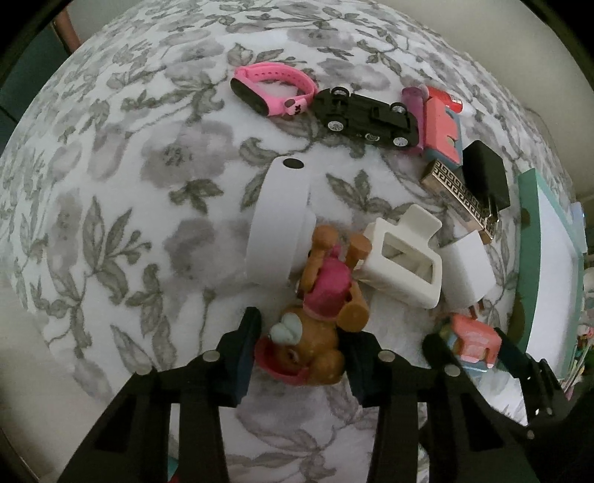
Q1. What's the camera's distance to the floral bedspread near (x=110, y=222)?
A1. Estimated at 12.2 cm.

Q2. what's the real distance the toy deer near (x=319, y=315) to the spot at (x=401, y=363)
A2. Best guess: 4.0 cm.

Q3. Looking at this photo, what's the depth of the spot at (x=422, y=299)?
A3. The spot at (x=422, y=299) sits about 10.8 cm away.

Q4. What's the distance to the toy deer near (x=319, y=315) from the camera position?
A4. The camera is 9.4 cm from the toy deer near (x=319, y=315).

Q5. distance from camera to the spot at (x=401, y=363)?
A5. Somewhere near 7.2 cm.

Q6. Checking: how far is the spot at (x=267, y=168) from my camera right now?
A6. Roughly 13.7 cm.

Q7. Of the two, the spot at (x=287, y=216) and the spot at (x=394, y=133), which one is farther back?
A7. It's the spot at (x=394, y=133).

